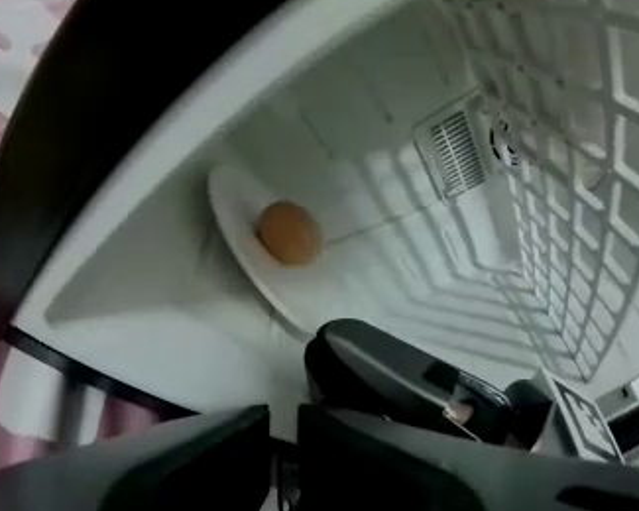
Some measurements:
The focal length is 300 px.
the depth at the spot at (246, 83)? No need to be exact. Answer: About 0.04 metres.
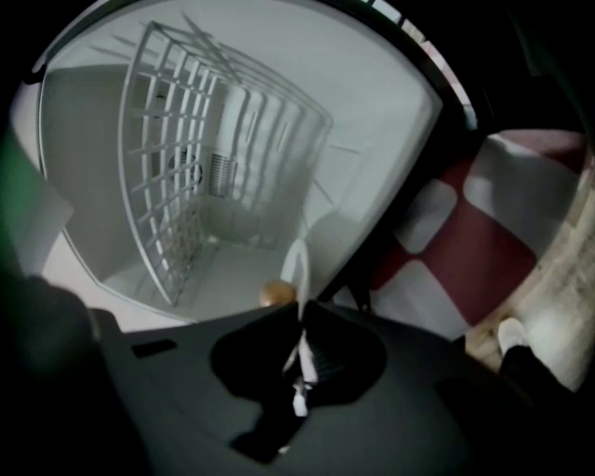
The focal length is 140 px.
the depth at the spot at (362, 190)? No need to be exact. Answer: About 0.12 metres.
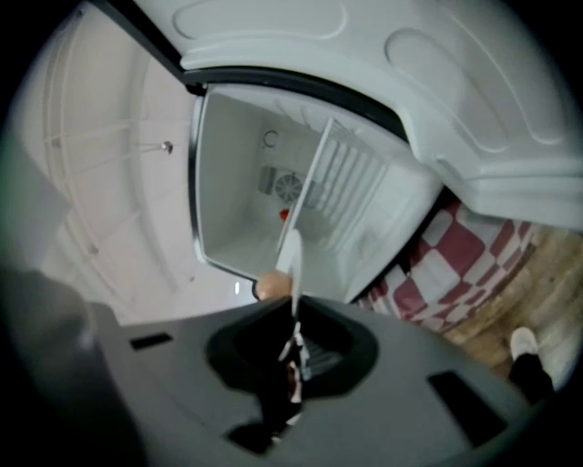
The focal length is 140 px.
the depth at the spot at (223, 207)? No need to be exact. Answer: About 0.32 metres.
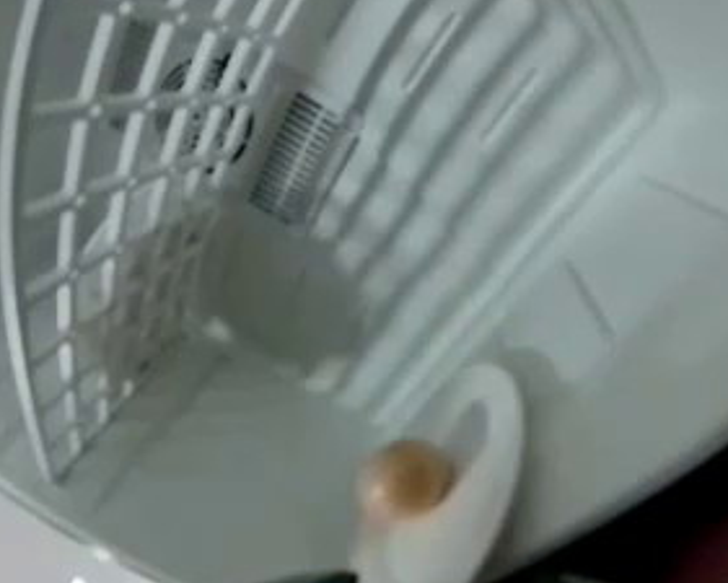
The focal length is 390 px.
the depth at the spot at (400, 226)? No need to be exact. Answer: About 0.28 metres.
